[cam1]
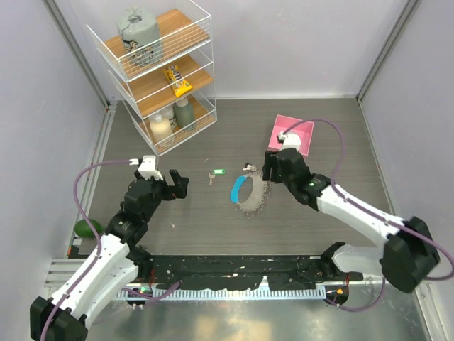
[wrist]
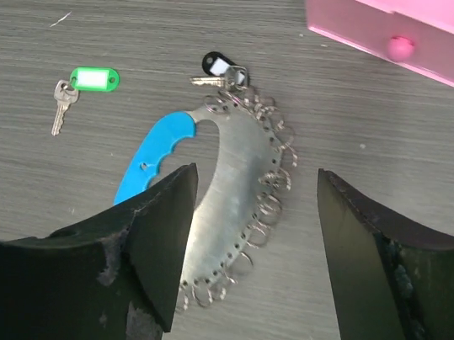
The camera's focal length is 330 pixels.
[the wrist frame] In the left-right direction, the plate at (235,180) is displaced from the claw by 1.9 cm to the left.
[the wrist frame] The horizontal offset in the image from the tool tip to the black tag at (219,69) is 3.5 cm to the left.
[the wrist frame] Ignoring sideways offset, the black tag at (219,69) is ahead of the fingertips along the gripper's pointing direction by 14.7 cm.
